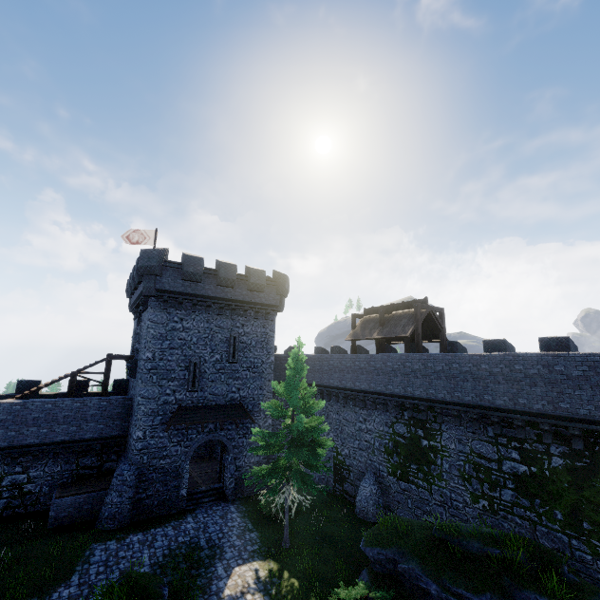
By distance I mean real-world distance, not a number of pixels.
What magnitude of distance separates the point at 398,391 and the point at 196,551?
46.1ft

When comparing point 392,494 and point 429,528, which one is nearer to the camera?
point 429,528

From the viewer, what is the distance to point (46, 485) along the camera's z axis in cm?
1919

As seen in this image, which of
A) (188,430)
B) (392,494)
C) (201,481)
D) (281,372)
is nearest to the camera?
(392,494)

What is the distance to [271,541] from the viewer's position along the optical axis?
16.2 meters

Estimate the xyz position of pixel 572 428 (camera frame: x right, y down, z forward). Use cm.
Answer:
(1102, 524, 1221)

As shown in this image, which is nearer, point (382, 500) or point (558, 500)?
point (558, 500)

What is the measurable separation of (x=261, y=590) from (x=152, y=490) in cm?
995

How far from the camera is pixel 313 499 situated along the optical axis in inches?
837

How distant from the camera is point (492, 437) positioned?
49.0 feet

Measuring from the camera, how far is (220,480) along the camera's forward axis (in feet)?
74.3

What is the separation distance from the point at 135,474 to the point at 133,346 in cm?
1034

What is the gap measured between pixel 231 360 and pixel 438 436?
14.8 m

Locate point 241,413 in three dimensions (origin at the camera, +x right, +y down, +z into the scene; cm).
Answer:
(-438, 858, 2272)

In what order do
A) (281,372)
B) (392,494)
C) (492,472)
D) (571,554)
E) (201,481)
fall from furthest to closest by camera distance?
(281,372)
(201,481)
(392,494)
(492,472)
(571,554)

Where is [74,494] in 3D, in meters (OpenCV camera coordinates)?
(-13.47, 11.65, 18.10)

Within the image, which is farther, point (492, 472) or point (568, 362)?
point (492, 472)

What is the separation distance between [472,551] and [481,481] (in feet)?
14.8

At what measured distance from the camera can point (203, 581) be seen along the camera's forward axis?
43.7ft

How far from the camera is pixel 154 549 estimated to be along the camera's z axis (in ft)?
50.4

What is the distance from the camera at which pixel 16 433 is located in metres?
18.4

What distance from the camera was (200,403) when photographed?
2164cm

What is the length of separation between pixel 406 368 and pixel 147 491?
17849 mm
